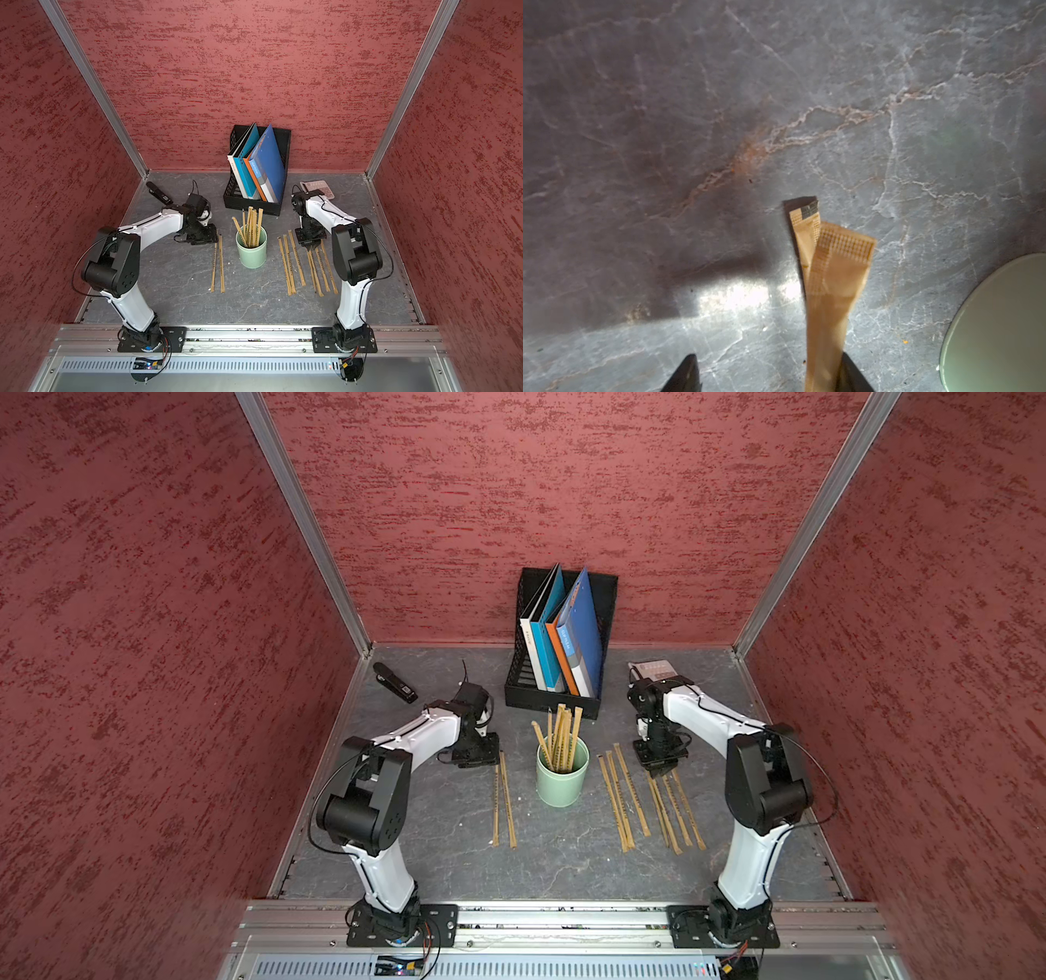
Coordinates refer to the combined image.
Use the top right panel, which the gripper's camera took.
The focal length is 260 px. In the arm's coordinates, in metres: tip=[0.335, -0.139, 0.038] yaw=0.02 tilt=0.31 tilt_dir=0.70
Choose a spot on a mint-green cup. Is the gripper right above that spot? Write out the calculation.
Mint-green cup: pixel (1042, 349)
Going straight down, the gripper lands at: (752, 320)
Error right in the image ~ 0.127 m
Error up in the image ~ -0.013 m
Image right, in the arm's axes = (cos(yaw), sin(yaw)) = (cos(0.02), sin(0.02)) = (1.000, 0.020)
Image up, in the arm's axes = (-sin(yaw), cos(yaw)) = (-0.020, 1.000)
Move = error right * image right + error up * image up = 0.127 * (1.000, 0.020) + (-0.013) * (-0.020, 1.000) = (0.127, -0.010) m
Goal = tip + move = (0.335, -0.139) + (0.127, -0.010) = (0.462, -0.149) m
Distance to move = sqrt(0.127**2 + (-0.010)**2) = 0.127 m
Lined up (within 0.02 m)? 0.127 >= 0.02, so no
